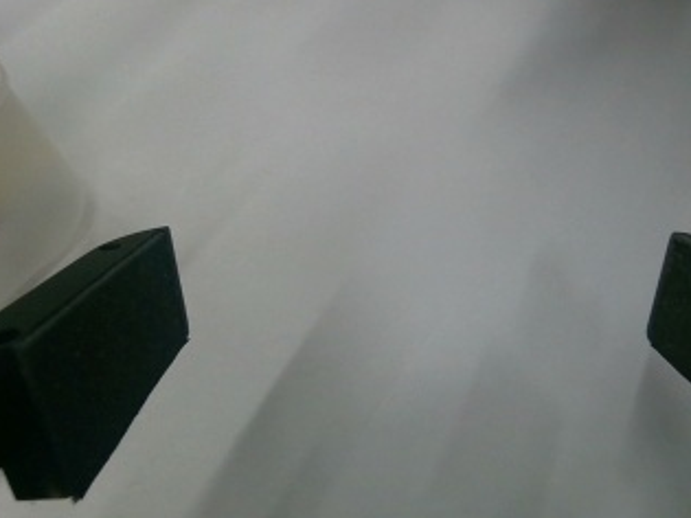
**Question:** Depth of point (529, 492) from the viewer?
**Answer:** 10.6 cm.

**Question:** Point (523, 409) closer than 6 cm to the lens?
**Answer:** No.

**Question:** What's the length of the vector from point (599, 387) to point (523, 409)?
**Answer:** 2.0 cm.

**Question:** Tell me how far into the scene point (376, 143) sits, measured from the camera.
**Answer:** 16.7 cm.

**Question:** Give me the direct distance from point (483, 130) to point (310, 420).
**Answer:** 11.1 cm.

